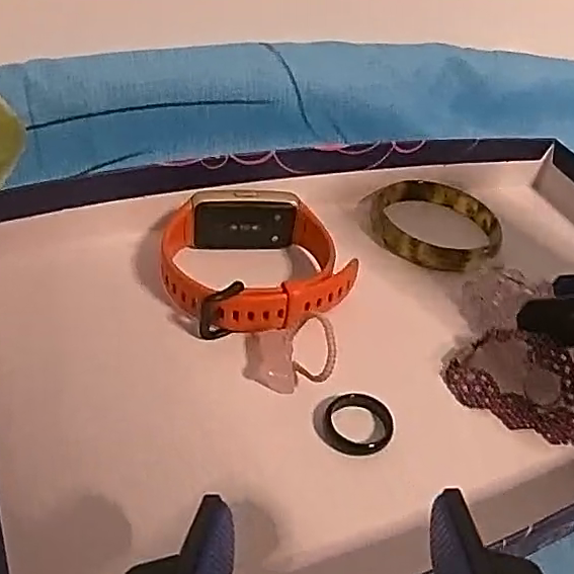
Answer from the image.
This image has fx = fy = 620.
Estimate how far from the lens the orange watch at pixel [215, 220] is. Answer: Roughly 9.4 inches from the viewpoint.
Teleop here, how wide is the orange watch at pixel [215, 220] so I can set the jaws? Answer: It measures about 2.6 inches.
